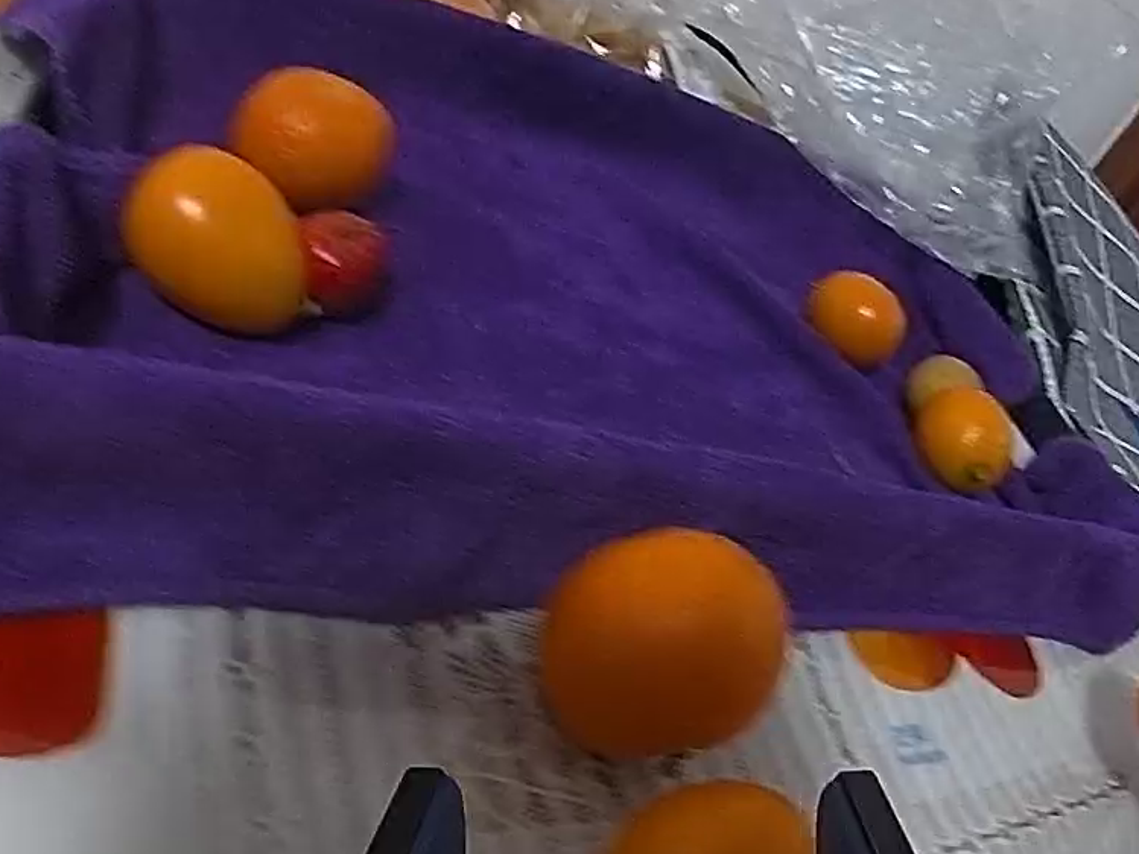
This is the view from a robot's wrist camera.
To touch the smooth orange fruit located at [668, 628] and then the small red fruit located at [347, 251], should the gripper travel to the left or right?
left

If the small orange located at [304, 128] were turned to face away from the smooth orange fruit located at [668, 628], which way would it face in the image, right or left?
left

